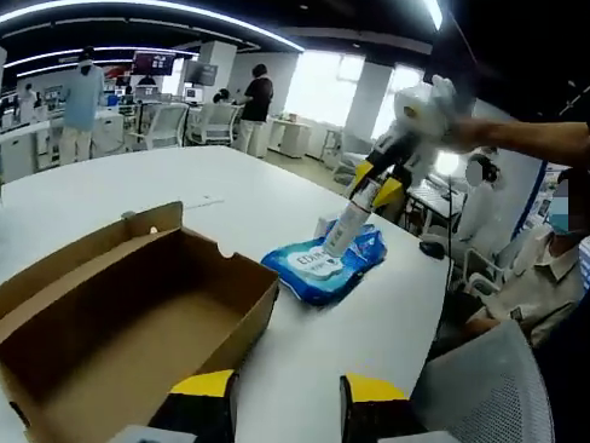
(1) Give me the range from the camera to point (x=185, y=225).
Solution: It's roughly 49.1 cm from the lens.
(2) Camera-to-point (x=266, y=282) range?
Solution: 28.3 cm from the camera.
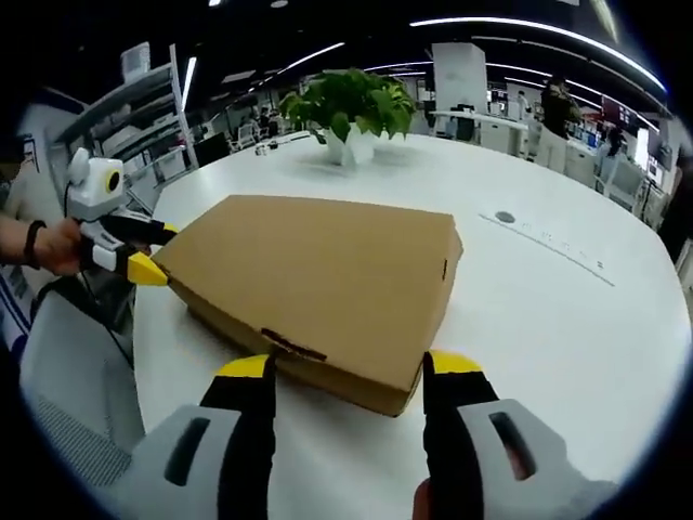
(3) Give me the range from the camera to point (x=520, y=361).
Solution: It's roughly 15.0 cm from the lens.
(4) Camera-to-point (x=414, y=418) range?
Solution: 13.8 cm from the camera.
